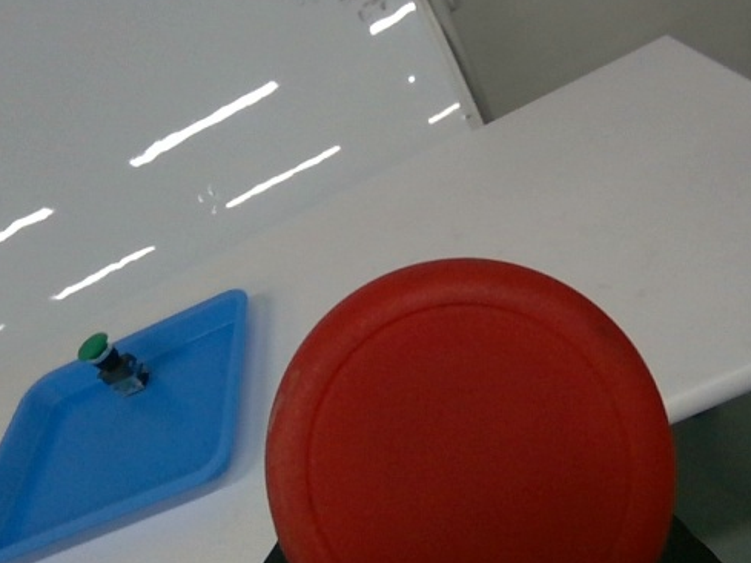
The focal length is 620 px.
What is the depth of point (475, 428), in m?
0.065
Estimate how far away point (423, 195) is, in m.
0.736
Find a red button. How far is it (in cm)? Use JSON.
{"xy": [470, 470], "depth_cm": 6.4}
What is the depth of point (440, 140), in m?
0.813
